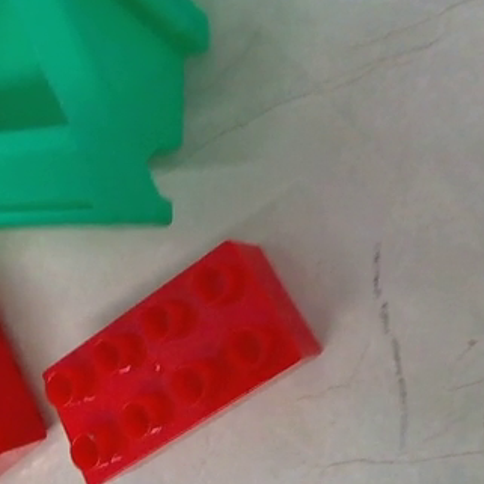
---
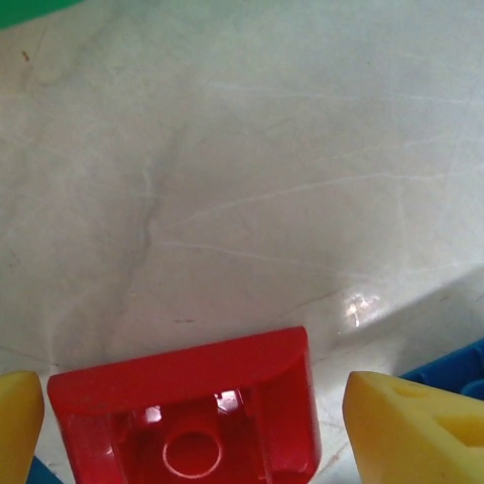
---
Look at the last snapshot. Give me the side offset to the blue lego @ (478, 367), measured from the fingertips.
Estimate: 7.1 cm to the right.
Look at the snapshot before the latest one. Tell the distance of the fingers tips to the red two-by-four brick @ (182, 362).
approx 4.7 cm
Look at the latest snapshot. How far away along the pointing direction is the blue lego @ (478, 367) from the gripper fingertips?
About 0.6 cm along the axis.
